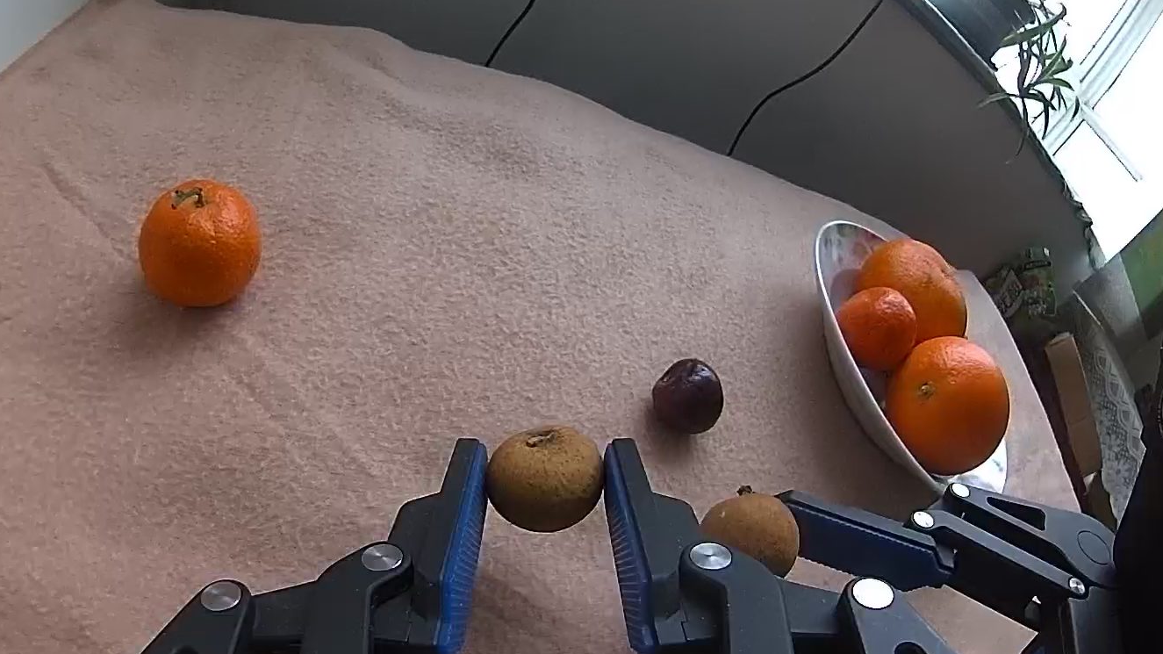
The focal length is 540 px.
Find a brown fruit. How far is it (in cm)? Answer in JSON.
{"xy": [544, 475], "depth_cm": 10.7}
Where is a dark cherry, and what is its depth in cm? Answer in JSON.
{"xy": [690, 388], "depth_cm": 16.8}
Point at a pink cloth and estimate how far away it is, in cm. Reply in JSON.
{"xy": [491, 257], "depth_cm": 18.9}
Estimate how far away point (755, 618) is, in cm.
6.3
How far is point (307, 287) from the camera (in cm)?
15.1
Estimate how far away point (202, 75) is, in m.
0.181
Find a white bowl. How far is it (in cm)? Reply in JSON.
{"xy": [842, 245], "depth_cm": 26.8}
